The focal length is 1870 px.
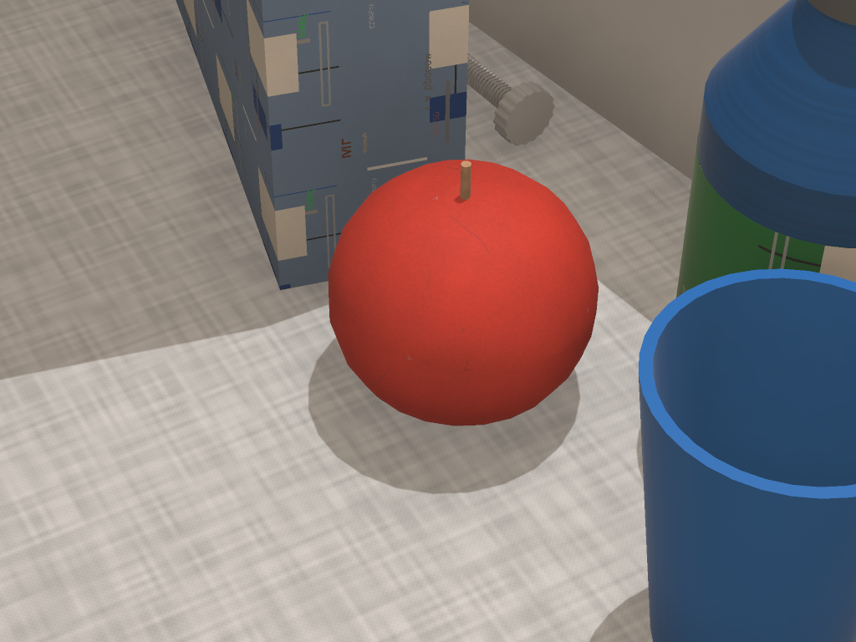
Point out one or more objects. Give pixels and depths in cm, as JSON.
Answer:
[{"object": "bolt", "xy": [513, 104], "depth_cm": 56.3}]

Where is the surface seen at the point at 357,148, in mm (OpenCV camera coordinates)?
(-19, -46, 499)

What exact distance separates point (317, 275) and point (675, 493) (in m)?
0.172

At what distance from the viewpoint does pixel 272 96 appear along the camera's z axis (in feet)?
1.574

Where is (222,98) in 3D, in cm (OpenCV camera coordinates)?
(-6.2, -6.7, 56.4)

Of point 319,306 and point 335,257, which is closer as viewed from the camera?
point 335,257

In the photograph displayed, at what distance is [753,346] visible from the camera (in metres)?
0.416

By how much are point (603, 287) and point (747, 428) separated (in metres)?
0.107

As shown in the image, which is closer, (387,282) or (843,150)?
(843,150)

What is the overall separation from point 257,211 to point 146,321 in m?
0.048

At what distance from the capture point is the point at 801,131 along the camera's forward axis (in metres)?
0.401

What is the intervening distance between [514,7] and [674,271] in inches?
4.58

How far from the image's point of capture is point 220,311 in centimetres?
52.0

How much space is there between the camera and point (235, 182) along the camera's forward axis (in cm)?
56.1

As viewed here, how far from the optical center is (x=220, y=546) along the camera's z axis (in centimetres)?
45.9

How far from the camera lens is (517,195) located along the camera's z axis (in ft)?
1.512

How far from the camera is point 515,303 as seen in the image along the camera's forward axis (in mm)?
447

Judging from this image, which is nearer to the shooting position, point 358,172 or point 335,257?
point 335,257
